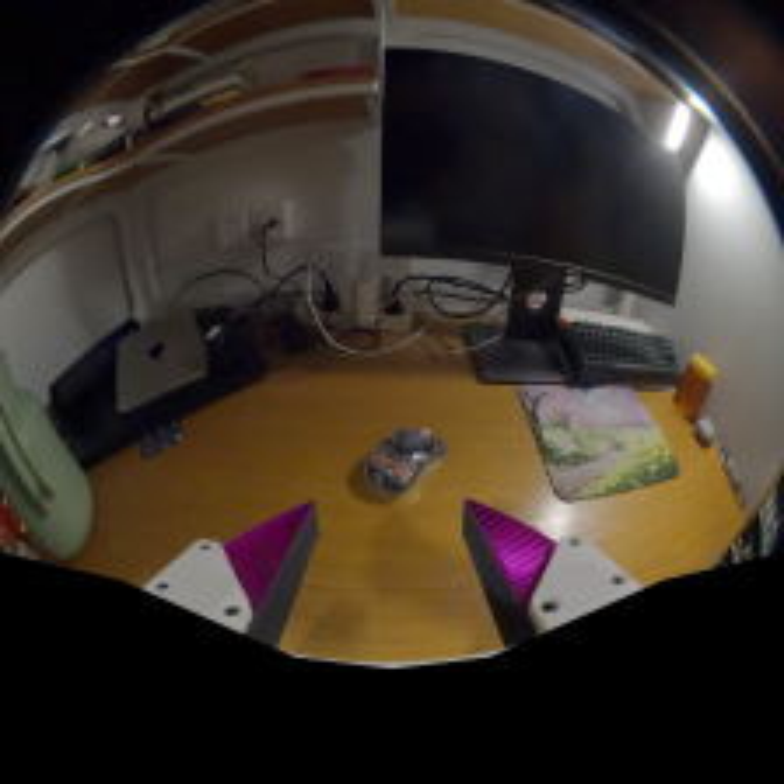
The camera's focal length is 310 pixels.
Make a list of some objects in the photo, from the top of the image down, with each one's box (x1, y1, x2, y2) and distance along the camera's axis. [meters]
1. white wall outlet: [248, 200, 294, 242]; 0.511 m
2. white wall outlet: [217, 206, 248, 248]; 0.516 m
3. black cable: [427, 273, 514, 318]; 0.506 m
4. silver laptop: [116, 312, 206, 413]; 0.399 m
5. black keyboard: [564, 322, 682, 388]; 0.441 m
6. floral mouse pad: [518, 385, 679, 500]; 0.353 m
7. gray game controller: [364, 427, 444, 494]; 0.312 m

